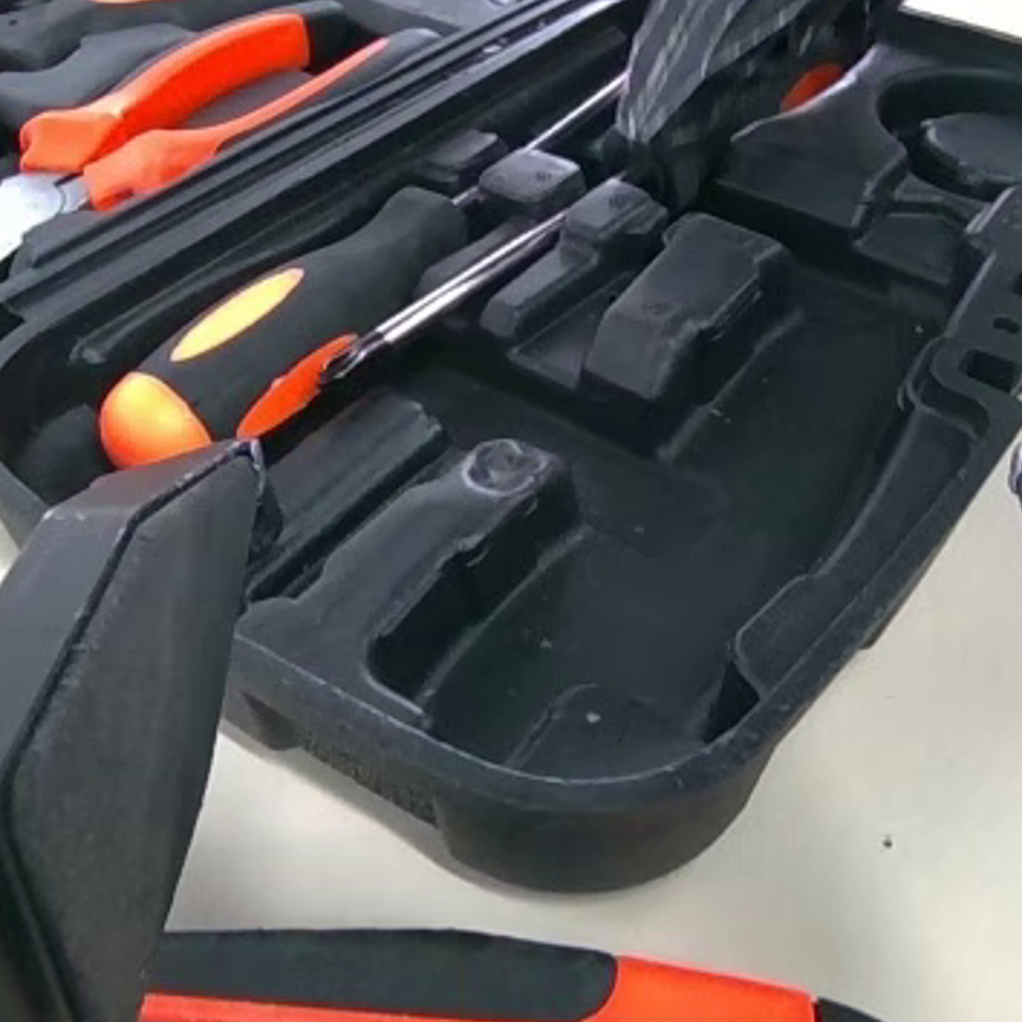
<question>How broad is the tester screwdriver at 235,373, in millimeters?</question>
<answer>roughly 19 millimeters</answer>
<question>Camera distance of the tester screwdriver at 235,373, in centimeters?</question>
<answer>18.9 centimeters, roughly.</answer>
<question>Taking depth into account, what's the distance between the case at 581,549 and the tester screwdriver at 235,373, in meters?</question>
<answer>Close to 0.064 meters.</answer>
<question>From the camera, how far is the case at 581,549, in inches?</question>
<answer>It's 7.2 inches away.</answer>
